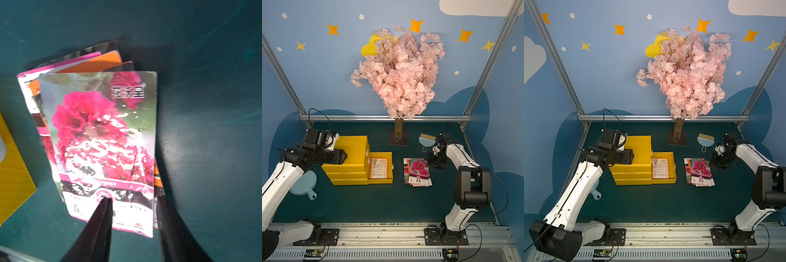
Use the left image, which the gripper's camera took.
Question: Which way and how far, horizontally and vertically, to line the fingers up with the top packet at [103, 141], in millimetres?
Answer: It needs 32 millimetres left and 12 millimetres up.

Question: Distance from the jaw tips to the top packet at [103, 141] along the approach axis, in millimetres?
Answer: Looks like 58 millimetres.

